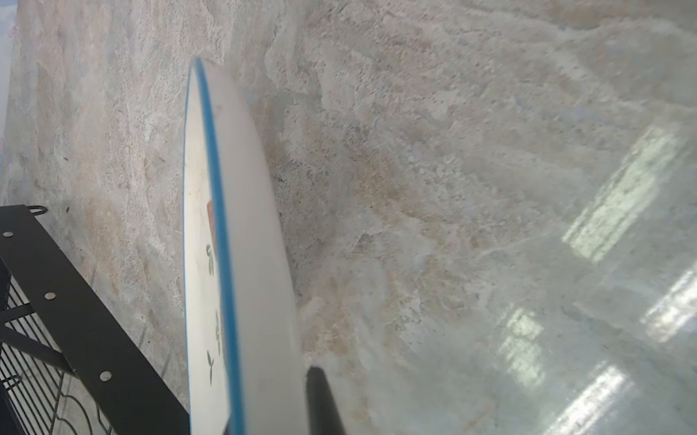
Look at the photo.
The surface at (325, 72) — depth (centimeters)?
Estimated at 19.7 centimeters.
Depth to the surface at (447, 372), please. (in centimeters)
Roughly 19.9 centimeters.
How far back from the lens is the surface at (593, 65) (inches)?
I'd say 6.2 inches.
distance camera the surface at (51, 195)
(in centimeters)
33.5 centimeters.
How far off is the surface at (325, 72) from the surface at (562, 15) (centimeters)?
Around 10.9 centimeters.
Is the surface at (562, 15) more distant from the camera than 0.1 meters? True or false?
True
